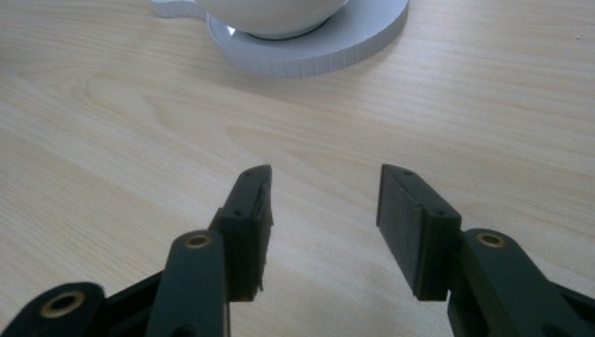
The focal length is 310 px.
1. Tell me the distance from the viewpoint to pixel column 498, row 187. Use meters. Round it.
about 0.15 meters
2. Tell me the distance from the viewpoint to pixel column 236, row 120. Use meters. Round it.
about 0.20 meters
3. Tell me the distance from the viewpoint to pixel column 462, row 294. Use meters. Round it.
about 0.07 meters
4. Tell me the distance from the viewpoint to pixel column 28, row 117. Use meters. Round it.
about 0.25 meters
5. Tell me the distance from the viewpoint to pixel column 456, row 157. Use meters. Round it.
about 0.16 meters
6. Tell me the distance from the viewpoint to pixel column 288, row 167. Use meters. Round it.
about 0.17 meters
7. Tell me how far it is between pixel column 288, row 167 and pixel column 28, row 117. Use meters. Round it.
about 0.23 meters
